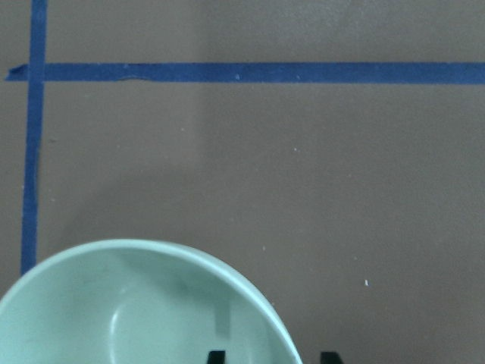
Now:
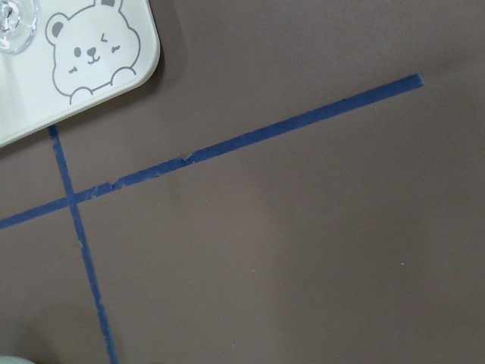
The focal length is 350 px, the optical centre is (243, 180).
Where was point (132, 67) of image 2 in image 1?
out of view
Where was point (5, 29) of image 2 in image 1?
out of view
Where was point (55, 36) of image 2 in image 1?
out of view
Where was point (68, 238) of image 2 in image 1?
out of view
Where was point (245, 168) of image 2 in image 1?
out of view
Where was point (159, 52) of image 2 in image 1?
out of view
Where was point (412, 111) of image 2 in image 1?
out of view
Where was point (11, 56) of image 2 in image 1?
out of view
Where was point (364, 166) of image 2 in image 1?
out of view
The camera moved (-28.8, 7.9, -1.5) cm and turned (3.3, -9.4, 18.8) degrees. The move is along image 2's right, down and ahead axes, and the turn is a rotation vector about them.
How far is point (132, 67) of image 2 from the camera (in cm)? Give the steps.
Same point in image 1: out of view, so can't triangulate
Depth by eye ≈ 31.6 cm
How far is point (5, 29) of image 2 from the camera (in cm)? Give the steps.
Same point in image 1: out of view, so can't triangulate
Depth by eye ≈ 36.0 cm
